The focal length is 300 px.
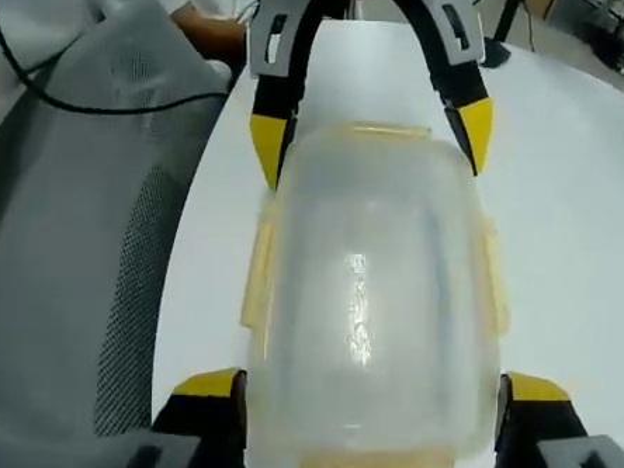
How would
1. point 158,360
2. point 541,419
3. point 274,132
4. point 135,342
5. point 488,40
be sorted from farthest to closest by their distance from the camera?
1. point 488,40
2. point 135,342
3. point 158,360
4. point 274,132
5. point 541,419

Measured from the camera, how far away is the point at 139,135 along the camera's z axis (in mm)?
244

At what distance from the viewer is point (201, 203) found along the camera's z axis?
0.796ft

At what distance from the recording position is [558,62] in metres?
0.367

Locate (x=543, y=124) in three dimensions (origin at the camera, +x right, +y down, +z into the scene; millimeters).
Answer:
(283, -141, 268)

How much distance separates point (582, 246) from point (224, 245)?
1.038ft

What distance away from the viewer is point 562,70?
1.145 ft

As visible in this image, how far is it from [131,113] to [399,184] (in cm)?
25.4

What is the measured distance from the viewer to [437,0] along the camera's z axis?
102 millimetres

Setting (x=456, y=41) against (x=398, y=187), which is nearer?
(x=456, y=41)

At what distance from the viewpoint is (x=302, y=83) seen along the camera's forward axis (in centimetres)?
15.2

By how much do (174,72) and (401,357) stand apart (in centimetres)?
34.2

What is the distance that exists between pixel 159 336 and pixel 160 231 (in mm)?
106

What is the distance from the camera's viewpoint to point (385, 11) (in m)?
1.913

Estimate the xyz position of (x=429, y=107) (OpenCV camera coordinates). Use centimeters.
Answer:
(12.3, -13.9, 28.1)

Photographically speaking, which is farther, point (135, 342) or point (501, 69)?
point (501, 69)

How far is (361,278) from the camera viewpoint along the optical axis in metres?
0.171

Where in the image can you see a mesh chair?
(70, 224)
